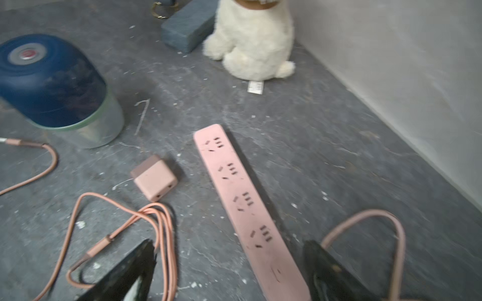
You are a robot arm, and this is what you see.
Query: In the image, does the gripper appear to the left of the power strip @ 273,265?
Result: yes
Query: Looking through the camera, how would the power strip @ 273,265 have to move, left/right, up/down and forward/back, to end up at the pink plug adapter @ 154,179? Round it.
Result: left by 15cm; up by 9cm; forward by 2cm
